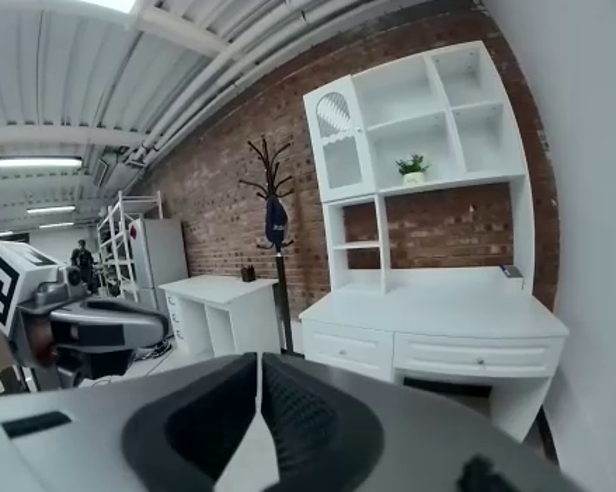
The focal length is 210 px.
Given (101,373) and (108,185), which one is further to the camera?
(108,185)

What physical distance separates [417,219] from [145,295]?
2897 millimetres

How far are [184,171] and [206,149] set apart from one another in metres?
0.542

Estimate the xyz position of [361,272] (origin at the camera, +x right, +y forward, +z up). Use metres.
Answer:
(0.343, 1.369, -0.168)

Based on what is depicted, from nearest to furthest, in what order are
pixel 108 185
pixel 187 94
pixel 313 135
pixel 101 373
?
pixel 101 373
pixel 313 135
pixel 187 94
pixel 108 185

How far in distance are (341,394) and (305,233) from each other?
61.75 inches

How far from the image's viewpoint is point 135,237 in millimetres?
2030

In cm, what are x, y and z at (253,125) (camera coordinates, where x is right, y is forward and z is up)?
(-45.9, 174.1, 111.4)

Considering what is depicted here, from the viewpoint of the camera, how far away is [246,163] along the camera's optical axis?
1828 millimetres

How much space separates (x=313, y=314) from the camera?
92.9cm

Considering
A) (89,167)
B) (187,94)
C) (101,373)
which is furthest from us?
(89,167)

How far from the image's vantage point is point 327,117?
1.090m

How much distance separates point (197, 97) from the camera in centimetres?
168.9

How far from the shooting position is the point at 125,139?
2.118 metres

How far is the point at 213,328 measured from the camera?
4.748 feet

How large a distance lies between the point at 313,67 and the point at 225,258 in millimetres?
1957

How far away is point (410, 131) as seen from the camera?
3.461 ft

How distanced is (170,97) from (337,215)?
2.440m

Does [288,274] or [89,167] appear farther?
[89,167]

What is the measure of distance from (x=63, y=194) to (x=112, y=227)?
249.5 centimetres

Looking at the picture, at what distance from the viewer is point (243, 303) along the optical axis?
1.418m

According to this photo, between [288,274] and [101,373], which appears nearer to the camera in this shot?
[101,373]

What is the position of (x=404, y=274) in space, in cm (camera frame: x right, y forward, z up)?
(57.6, 124.4, -16.2)
